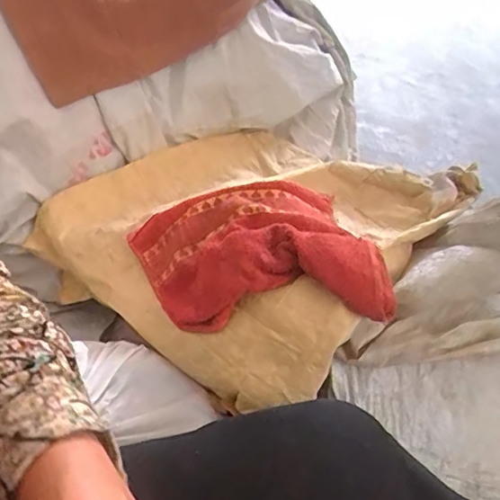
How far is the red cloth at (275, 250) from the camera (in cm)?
59.9
